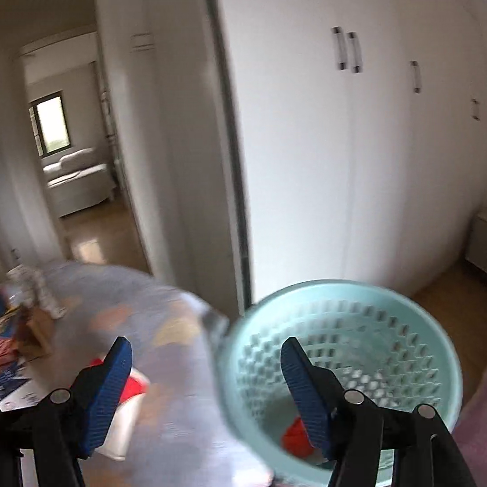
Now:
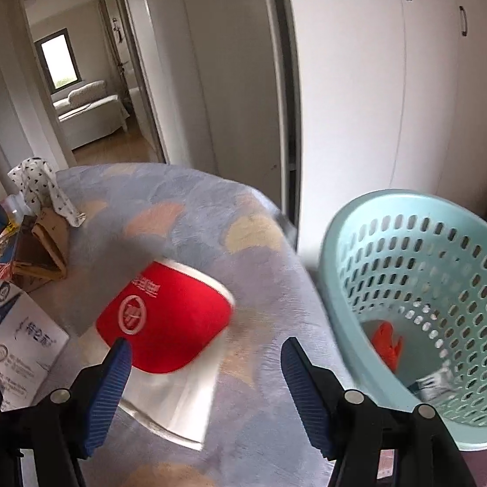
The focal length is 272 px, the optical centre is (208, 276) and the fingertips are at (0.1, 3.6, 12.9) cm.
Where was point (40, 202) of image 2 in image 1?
[33, 300]
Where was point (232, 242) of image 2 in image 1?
[158, 339]
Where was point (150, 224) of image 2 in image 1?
[107, 322]
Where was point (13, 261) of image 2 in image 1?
[13, 339]
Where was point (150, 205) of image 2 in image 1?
[109, 306]
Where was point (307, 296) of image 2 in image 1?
[200, 378]
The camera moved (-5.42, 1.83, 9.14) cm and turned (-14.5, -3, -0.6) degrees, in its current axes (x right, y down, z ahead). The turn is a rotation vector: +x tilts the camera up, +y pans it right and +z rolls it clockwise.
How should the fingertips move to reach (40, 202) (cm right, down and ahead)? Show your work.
Match in image 1: (33, 300)
Lens distortion: too large to triangulate
Depth ≈ 19.5 cm
Right of the camera ≈ -14.5 cm
Down from the camera ≈ -6.3 cm
From the fingertips = (right, down, depth) - fingertips = (-14.5, -6.3, 19.5) - (0.1, 3.6, 12.9) = (-14.6, -9.9, 6.6) cm
Would closing now pinch that exact spot? no
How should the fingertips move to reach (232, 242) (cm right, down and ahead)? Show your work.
Match in image 1: (158, 339)
Lens distortion: small
Corrected for the turn = (158, 339) rotated by (14.5, 3, 0.6) degrees = (173, 268)
Shift in x = 173 - 232 = -59 px
Pixels from centre = 173 - 208 = -35 px
Depth = (focal length · move right - pixels from centre · move ahead) / shift = (272 · (-5.42) - (-35) · 9.14) / (-59) = (-1474.24 - (-319.9)) / (-59) = -1154.34 / (-59) = 19.6 cm
Right of the camera = (x - centre x) · depth / focal length = (232 - 208) · 19.6 / 272 = 1.7 cm
Down from the camera = (y - centre y) · depth / focal length = (242 - 276) · 19.6 / 272 = -2.5 cm
From the fingertips = (right, down, depth) - fingertips = (1.7, -2.5, 19.6) - (0.1, 3.6, 12.9) = (1.6, -6.1, 6.7) cm
Would closing now pinch that exact spot? no
